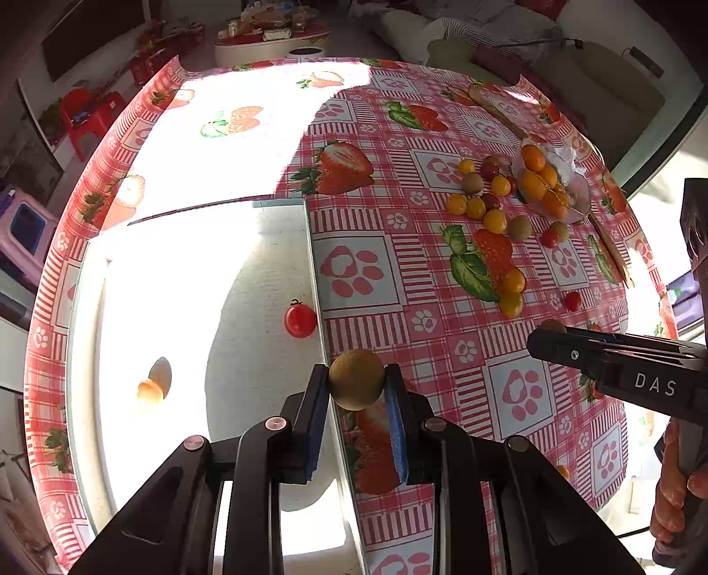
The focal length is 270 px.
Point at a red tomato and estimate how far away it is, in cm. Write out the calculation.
Pixel: (300, 320)
Edges: (292, 336), (309, 305)
Span in pixels = sqrt((309 - 292)^2 + (336 - 305)^2) = 35 px
Actual span ≈ 2.2 cm
Distance = focal length * actual span / span in pixels = 270 * 2.2 / 35 = 17.0 cm
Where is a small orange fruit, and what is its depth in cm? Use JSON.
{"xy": [150, 391], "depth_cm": 13.5}
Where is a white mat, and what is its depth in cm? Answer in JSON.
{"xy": [248, 309], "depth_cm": 18.4}
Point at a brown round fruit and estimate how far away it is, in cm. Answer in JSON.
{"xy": [356, 379], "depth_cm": 11.0}
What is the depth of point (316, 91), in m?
0.313
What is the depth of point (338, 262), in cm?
20.9
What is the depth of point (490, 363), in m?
0.195
